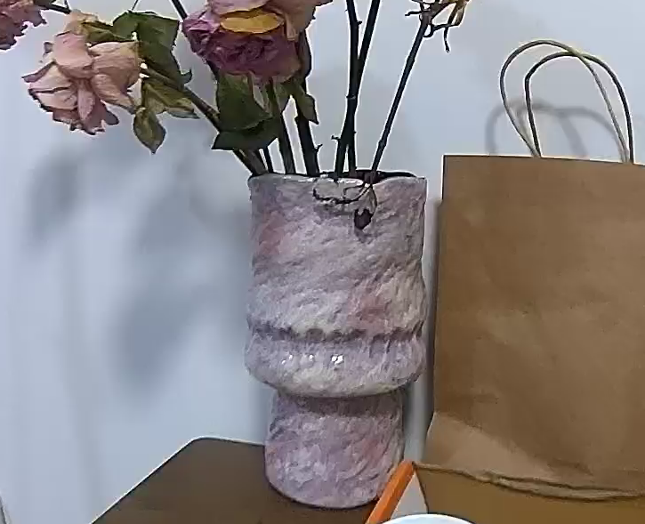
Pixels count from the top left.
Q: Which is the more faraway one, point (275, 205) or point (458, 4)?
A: Point (275, 205).
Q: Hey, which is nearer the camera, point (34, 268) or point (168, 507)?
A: Point (168, 507).
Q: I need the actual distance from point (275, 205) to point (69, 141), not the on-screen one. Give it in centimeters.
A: 32.4cm.
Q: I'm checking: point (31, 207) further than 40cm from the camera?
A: Yes.
